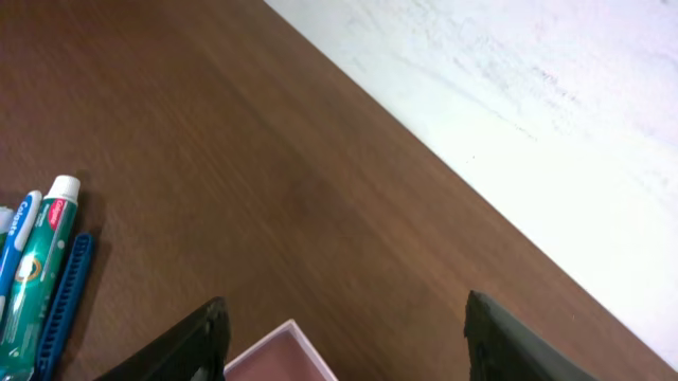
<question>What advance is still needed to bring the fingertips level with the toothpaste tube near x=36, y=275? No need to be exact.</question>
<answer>11 cm from the fingertips.</answer>
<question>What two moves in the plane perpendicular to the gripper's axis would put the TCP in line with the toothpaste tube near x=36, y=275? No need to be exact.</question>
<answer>Move the gripper 20 cm to the left and 8 cm down.</answer>
